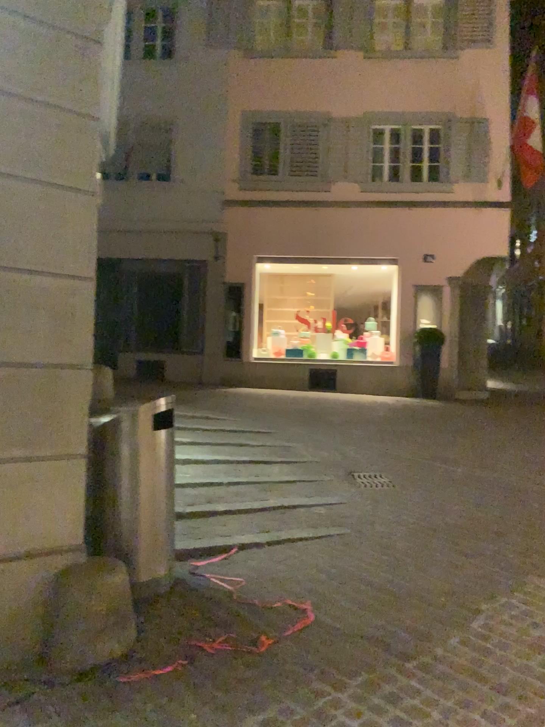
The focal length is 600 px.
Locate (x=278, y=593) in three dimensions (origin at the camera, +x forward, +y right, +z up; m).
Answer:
(3.59, 0.04, -1.41)

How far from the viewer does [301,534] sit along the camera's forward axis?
449cm

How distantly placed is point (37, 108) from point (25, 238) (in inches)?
26.7

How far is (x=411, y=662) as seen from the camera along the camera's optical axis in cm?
288

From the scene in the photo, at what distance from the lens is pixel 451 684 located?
8.89 feet

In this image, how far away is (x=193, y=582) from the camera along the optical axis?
3.74 metres

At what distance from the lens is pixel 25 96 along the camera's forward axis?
3.06m

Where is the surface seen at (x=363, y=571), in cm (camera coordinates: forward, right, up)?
(388, 59, -138)

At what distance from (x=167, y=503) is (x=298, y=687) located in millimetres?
1397

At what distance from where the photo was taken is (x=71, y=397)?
10.5 feet

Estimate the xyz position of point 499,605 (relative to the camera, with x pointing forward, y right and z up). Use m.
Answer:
(3.43, 1.29, -1.41)

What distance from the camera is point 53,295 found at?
314 centimetres

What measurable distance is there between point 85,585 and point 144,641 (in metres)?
0.43

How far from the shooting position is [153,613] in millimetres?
3381

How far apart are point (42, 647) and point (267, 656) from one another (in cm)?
111

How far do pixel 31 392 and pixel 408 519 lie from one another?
120 inches

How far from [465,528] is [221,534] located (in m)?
1.85

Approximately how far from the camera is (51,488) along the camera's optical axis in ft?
10.3
